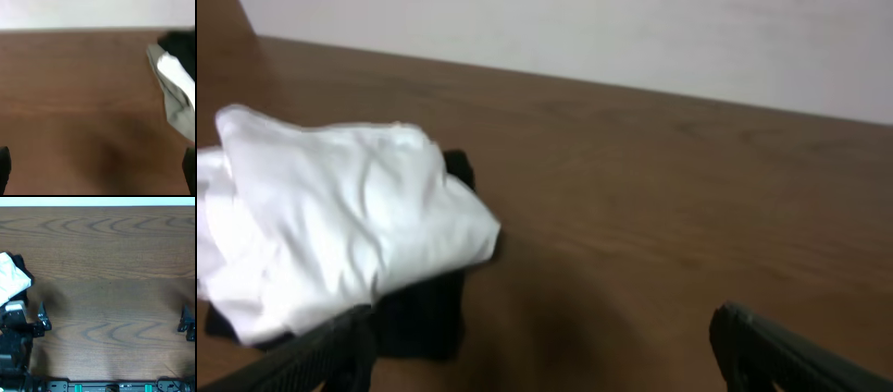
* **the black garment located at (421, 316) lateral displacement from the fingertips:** Left: 0.089 meters.
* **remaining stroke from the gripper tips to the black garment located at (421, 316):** 0.114 meters.
